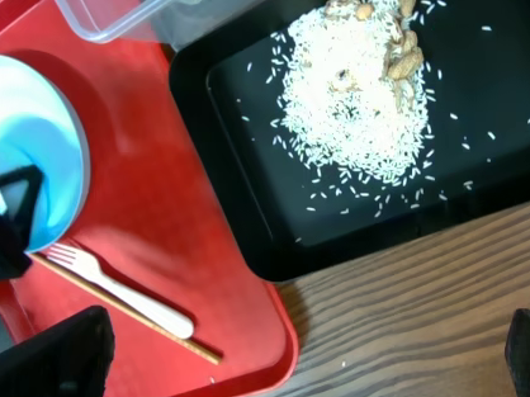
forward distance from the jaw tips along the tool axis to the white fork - 25.4 centimetres
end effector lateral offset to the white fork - 23.6 centimetres left
